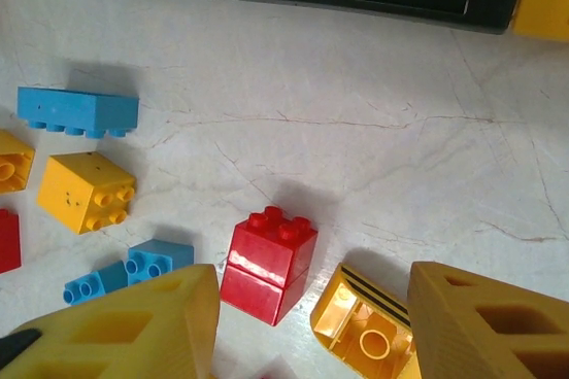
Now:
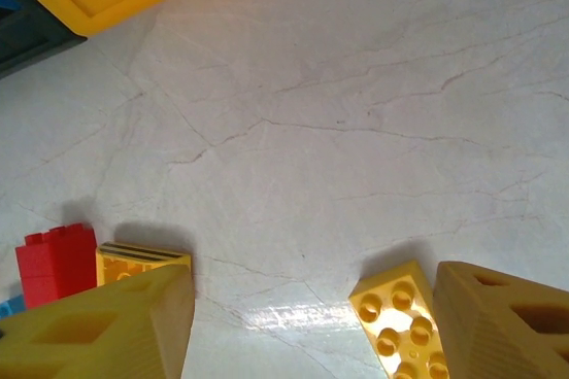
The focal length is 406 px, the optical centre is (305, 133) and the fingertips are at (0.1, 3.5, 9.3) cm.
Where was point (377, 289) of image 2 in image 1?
out of view
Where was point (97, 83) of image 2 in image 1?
[423, 70]
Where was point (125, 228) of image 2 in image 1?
[368, 256]
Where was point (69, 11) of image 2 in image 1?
[556, 7]
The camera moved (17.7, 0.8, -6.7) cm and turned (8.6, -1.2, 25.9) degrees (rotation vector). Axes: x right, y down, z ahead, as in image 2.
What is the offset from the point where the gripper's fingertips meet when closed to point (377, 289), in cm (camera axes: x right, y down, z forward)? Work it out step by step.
Same point in image 1: out of view, so can't triangulate
Depth ≈ 17.7 cm
Right of the camera = (x - centre x) × depth / focal length = (377 - 305) × 17.7 / 406 = 3.1 cm
Down from the camera = (y - centre y) × depth / focal length = (289 - 133) × 17.7 / 406 = 6.8 cm
Offset = (right, down, depth) - fingertips = (3.1, 6.8, 17.7) - (0.1, 3.5, 9.3) = (3.0, 3.3, 8.4) cm
Between the fingers? no
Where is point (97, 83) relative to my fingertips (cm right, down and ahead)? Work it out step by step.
Same point in image 1: (423, 70)
Lens distortion: small
Corrected for the turn = (423, 70) rotated by (-8.6, 1.2, -25.9) degrees = (404, 83)
Disparity in x = 404 - 97 = 307 px
Pixels from centre = 404 - 305 = 99 px
Depth = (focal length × move right - pixels from centre × move ahead) / disparity = (406 × 17.7 - 99 × (-6.7)) / 307 = (7186.2 - (-663.3)) / 307 = 7849.5 / 307 = 25.6 cm
Right of the camera = (x - centre x) × depth / focal length = (97 - 305) × 25.6 / 406 = -13.1 cm
Down from the camera = (y - centre y) × depth / focal length = (83 - 133) × 25.6 / 406 = -3.2 cm
Offset = (right, down, depth) - fingertips = (-13.1, -3.2, 25.6) - (0.1, 3.5, 9.3) = (-13.2, -6.7, 16.3) cm
Between the fingers? no
